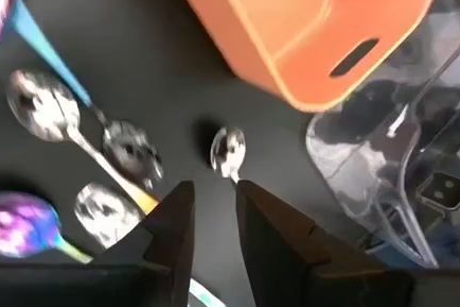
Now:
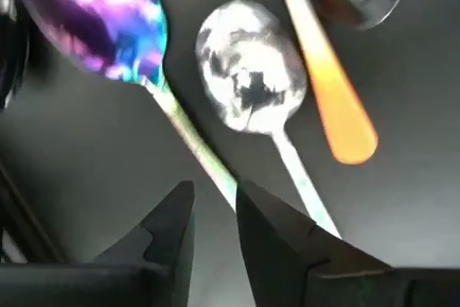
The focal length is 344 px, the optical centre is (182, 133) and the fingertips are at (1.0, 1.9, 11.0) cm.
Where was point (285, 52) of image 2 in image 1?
[119, 198]
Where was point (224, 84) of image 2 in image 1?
[92, 221]
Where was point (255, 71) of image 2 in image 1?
[104, 204]
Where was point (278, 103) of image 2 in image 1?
[125, 224]
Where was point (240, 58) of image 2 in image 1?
[96, 203]
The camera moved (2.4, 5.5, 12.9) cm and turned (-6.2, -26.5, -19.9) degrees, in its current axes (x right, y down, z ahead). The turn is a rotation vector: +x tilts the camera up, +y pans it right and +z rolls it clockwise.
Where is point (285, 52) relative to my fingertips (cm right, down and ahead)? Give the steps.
In image 1: (119, 198)
Lens distortion: small
With the camera's turn undone = (119, 198) rotated by (6.2, 26.5, 19.9) degrees = (266, 163)
Parallax in y = 163 - 52 = 111 px
Pixels from centre = 163 - 133 = 30 px
Depth = (focal length * move down - pixels from centre * move ahead) / parallax = (344 * 5.5 - 30 * 12.9) / 111 = (1892 - 387) / 111 = 1505 / 111 = 13.6 cm
Right of the camera = (x - centre x) * depth / focal length = (285 - 182) * 13.6 / 344 = 4.1 cm
Down from the camera = (y - centre y) * depth / focal length = (52 - 133) * 13.6 / 344 = -3.2 cm
Offset = (right, down, depth) - fingertips = (4.1, -3.2, 13.6) - (1.0, 1.9, 11.0) = (3.1, -5.1, 2.6) cm
Would the fingertips close on that exact spot? no
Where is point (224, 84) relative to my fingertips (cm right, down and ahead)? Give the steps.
In image 1: (92, 221)
Lens distortion: small
With the camera's turn undone = (92, 221) rotated by (6.2, 26.5, 19.9) degrees = (234, 174)
Parallax in y = 174 - 84 = 90 px
Pixels from centre = 174 - 133 = 41 px
Depth = (focal length * move down - pixels from centre * move ahead) / parallax = (344 * 5.5 - 41 * 12.9) / 90 = (1892 - 528.9) / 90 = 1363.1 / 90 = 15.1 cm
Right of the camera = (x - centre x) * depth / focal length = (224 - 182) * 15.1 / 344 = 1.8 cm
Down from the camera = (y - centre y) * depth / focal length = (84 - 133) * 15.1 / 344 = -2.2 cm
Offset = (right, down, depth) - fingertips = (1.8, -2.2, 15.1) - (1.0, 1.9, 11.0) = (0.8, -4.1, 4.1) cm
Would the fingertips close on that exact spot? no
